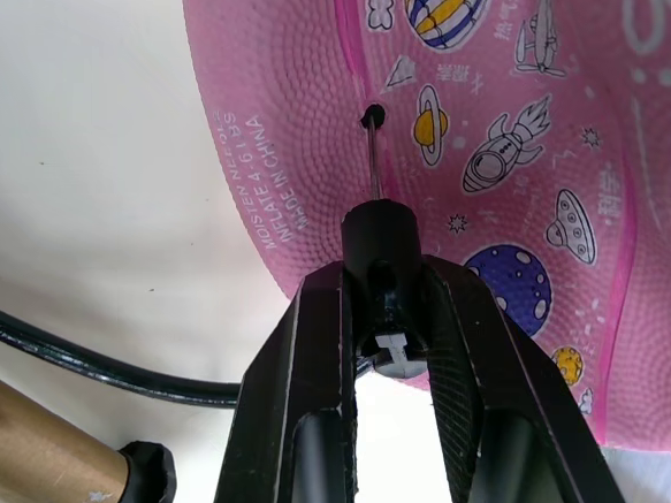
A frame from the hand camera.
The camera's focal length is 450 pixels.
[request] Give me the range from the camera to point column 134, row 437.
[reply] 158 millimeters
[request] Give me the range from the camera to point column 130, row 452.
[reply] 137 millimeters
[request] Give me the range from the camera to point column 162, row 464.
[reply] 138 millimeters
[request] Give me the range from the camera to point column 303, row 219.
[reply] 105 millimeters
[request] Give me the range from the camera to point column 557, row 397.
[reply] 61 millimeters
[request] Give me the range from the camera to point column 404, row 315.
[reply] 84 millimeters
